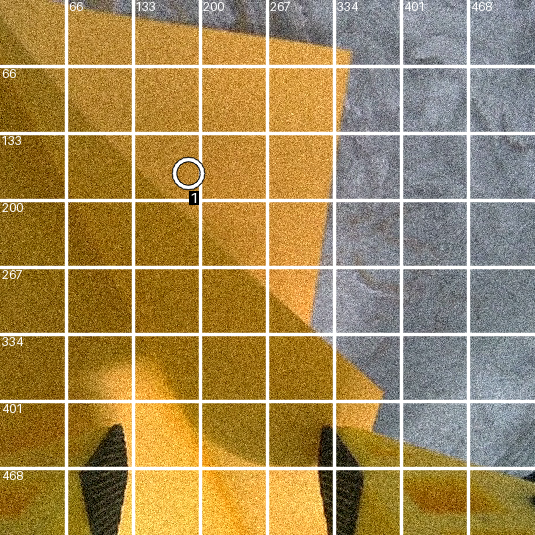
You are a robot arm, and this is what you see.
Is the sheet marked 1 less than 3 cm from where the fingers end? No
